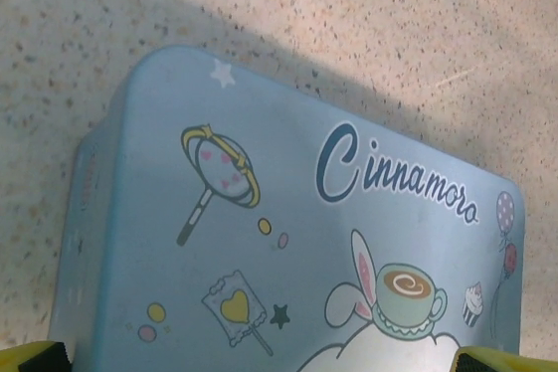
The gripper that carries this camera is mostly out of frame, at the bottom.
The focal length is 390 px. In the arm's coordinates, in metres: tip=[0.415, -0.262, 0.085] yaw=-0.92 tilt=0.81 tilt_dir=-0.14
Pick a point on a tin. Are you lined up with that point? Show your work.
Tin: at (263, 264)
Going straight down, the gripper lands at: (257, 365)
Error right in the image ≈ -0.002 m
Error up in the image ≈ 0.024 m
Image right, in the arm's axes = (cos(yaw), sin(yaw)) = (cos(-0.92), sin(-0.92)) = (0.606, -0.796)
Image up, in the arm's axes = (-sin(yaw), cos(yaw)) = (0.796, 0.606)
Move = error right × image right + error up × image up = -0.002 × (0.606, -0.796) + 0.024 × (0.796, 0.606) = (0.018, 0.016) m
New position = tip + move = (0.415, -0.262) + (0.018, 0.016) = (0.433, -0.246) m
Distance to move = √(0.018² + 0.016²) = 0.024 m
Lined up (within 0.02 m)? 0.024 ≥ 0.02, so no
